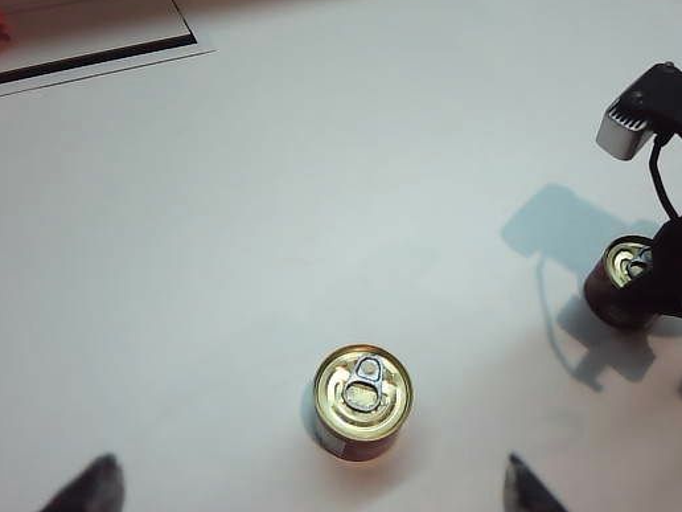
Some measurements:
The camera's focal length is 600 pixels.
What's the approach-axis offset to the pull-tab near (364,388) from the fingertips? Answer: 0.182 m
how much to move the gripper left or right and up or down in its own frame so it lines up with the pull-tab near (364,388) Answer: right: 0.005 m / down: 0.151 m
